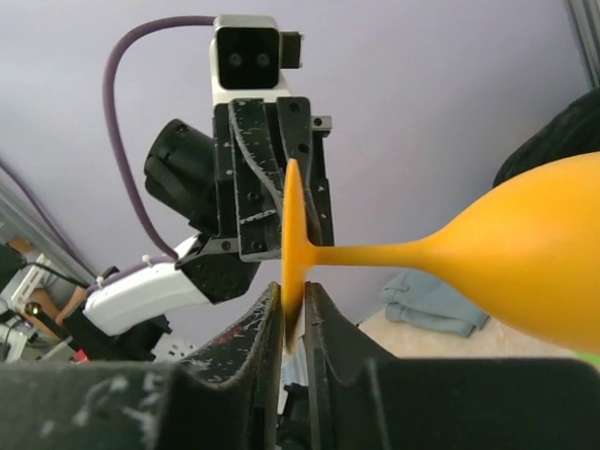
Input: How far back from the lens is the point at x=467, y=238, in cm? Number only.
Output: 14.3
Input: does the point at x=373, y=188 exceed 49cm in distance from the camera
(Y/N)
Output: Y
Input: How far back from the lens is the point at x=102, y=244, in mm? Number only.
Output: 764
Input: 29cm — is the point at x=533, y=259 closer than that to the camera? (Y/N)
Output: Y
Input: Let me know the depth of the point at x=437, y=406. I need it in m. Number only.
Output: 0.031
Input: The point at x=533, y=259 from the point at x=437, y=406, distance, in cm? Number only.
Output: 11.6
